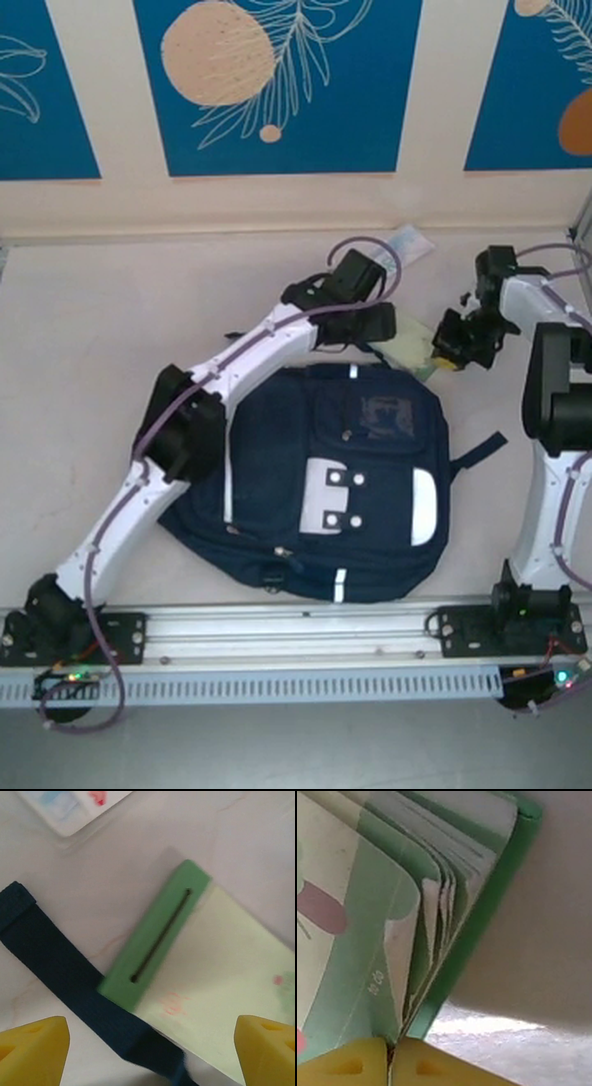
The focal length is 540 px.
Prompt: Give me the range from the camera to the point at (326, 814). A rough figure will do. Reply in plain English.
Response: About 3 inches.

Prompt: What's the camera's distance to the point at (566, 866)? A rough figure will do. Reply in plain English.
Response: About 3 inches from the camera.

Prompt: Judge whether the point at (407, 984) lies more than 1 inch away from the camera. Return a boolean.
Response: True

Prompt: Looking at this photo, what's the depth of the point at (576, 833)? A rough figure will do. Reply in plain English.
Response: Maybe 3 inches.

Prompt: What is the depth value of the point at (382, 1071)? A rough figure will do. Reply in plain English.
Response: It's 3 inches away.

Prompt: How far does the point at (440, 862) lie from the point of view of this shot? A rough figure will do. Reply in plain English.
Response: The depth is 3 inches.

